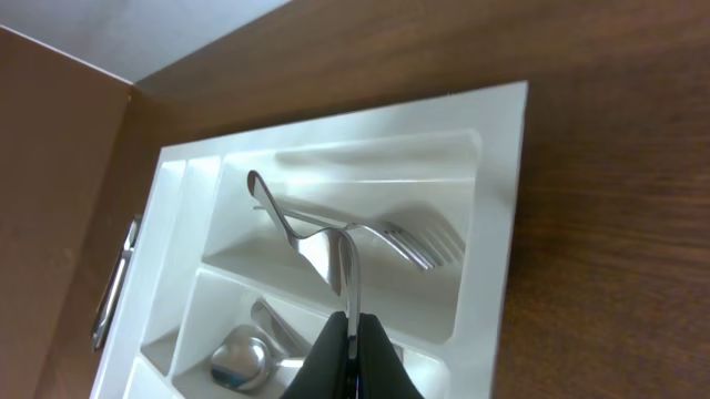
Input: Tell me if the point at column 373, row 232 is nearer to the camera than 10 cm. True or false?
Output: False.
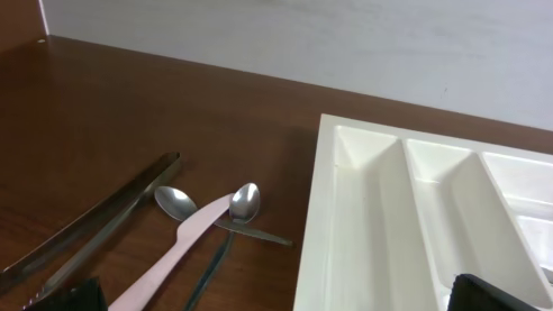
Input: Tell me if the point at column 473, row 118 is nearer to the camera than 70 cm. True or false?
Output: True.
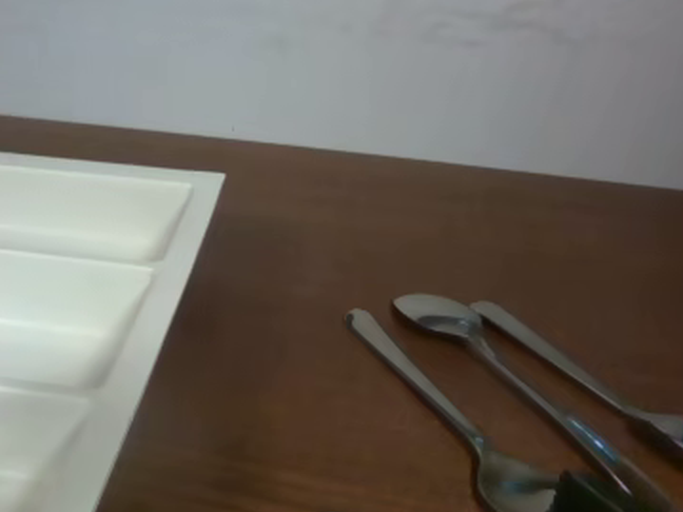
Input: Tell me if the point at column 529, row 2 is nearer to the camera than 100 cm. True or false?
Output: True.
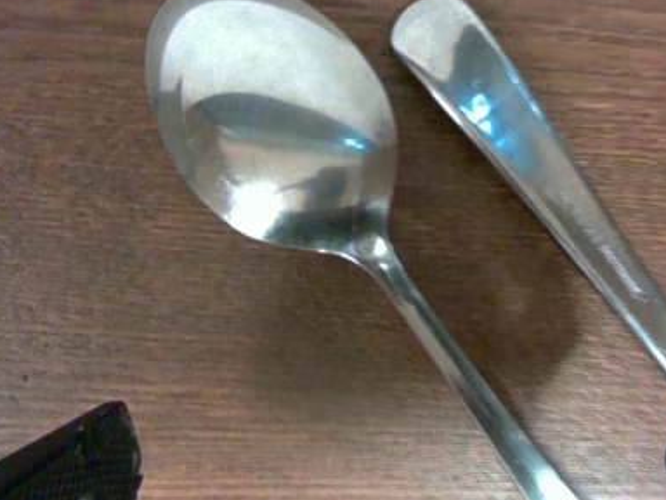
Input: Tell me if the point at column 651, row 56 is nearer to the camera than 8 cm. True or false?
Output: False.
